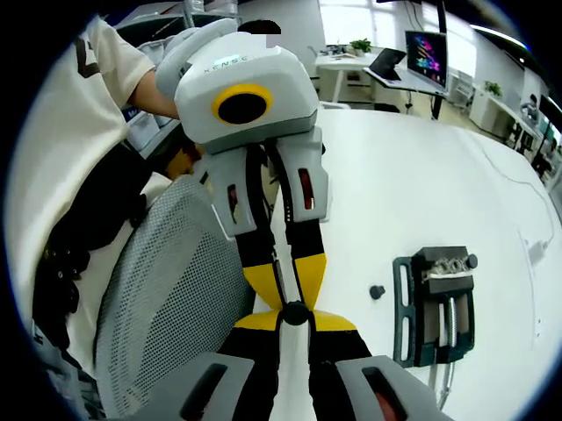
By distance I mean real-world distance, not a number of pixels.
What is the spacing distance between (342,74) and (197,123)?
207.1 centimetres

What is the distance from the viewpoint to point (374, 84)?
2080 millimetres

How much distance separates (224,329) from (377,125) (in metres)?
0.566

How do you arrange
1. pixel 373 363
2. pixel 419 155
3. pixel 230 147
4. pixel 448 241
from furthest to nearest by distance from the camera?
1. pixel 419 155
2. pixel 448 241
3. pixel 230 147
4. pixel 373 363

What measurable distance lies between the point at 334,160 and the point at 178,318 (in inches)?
14.75

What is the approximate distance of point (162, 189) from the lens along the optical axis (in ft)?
0.594

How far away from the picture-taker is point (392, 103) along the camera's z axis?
1.982 m

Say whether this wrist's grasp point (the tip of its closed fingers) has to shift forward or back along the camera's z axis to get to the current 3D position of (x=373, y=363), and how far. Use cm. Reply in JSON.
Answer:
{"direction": "back", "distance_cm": 7.8}

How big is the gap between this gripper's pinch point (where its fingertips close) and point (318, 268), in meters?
0.037

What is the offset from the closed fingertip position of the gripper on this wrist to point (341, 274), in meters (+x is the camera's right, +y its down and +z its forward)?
(0.061, 0.005, 0.104)

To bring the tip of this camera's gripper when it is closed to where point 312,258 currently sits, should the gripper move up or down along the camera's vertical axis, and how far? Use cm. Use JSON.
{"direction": "up", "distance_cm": 3.9}

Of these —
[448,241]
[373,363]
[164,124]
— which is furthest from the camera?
[164,124]

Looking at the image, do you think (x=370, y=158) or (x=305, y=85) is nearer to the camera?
(x=305, y=85)

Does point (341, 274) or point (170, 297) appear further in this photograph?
point (341, 274)

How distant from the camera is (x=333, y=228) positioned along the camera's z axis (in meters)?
0.270

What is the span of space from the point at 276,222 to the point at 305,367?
8.48 inches

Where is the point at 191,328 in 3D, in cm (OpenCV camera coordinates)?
(-12.1, 13.1, 17.9)

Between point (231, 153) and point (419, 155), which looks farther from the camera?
point (419, 155)

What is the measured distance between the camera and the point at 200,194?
0.205 metres

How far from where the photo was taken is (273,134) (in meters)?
0.105

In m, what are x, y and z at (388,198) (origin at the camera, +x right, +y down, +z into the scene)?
(0.165, -0.040, 0.283)

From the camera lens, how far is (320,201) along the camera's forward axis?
0.367 ft

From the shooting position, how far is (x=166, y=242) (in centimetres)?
17.5

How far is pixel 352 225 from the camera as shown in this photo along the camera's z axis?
0.873ft

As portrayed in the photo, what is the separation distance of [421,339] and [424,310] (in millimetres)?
37

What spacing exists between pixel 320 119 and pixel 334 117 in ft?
0.147

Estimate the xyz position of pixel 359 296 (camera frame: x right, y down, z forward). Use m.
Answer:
(0.086, 0.092, 0.208)
